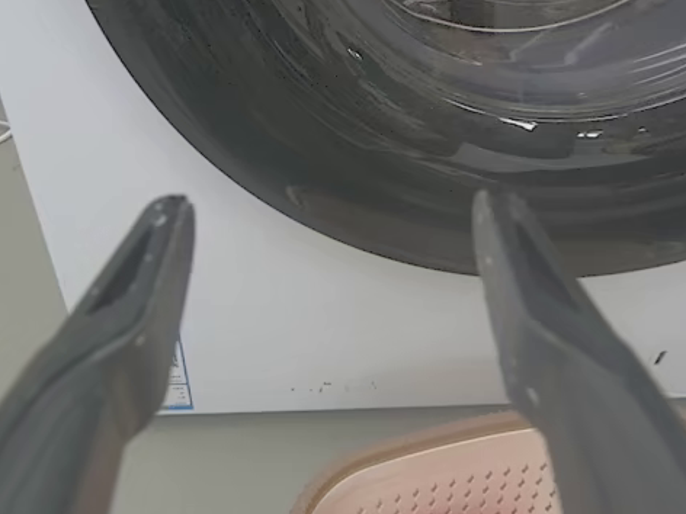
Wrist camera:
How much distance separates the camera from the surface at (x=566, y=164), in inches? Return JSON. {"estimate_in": 16.3}
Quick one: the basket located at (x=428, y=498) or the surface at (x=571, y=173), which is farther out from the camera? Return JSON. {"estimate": "basket located at (x=428, y=498)"}
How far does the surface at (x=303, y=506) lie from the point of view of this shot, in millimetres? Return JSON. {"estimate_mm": 431}
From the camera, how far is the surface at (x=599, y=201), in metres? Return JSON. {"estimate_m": 0.421}
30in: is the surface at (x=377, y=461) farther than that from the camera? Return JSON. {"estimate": false}
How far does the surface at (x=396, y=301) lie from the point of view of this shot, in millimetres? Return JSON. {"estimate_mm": 527}
